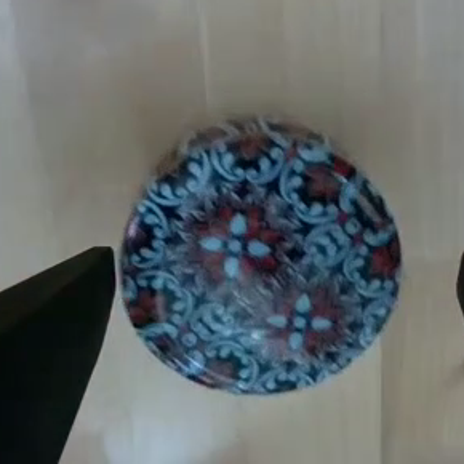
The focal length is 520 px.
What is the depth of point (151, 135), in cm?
13.9
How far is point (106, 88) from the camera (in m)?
0.135
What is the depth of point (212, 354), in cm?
11.1
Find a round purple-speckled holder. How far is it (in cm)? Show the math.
Position in the image: (261, 255)
Opposite edges: (160, 358), (352, 166)
Apparent size = sqrt((352 - 160)**2 + (358 - 166)**2) = 272 px
True size ~ 5.8 cm
Depth = focal length * true size / apparent size = 520 * 5.8 / 272 = 11.1 cm
